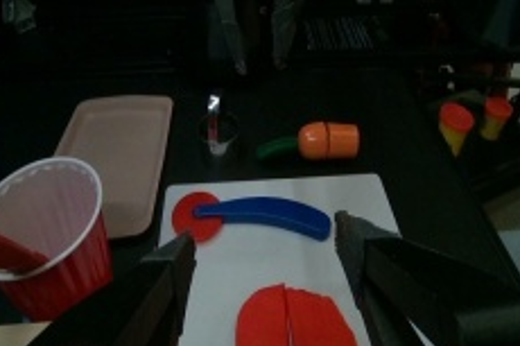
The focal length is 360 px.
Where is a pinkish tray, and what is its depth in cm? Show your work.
Pixel: (111, 132)
Edges: (57, 151), (162, 172)
Size in the image = √((162 − 57)² + (172 − 151)²) = 107 px
Physical size ≈ 14.7 cm
Distance = focal length × physical size / size in the image = 360 × 14.7 / 107 = 49.5 cm
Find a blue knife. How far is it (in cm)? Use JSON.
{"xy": [258, 220], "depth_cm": 40.9}
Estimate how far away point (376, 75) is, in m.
0.616
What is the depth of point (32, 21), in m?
0.724
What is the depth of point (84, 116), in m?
0.533
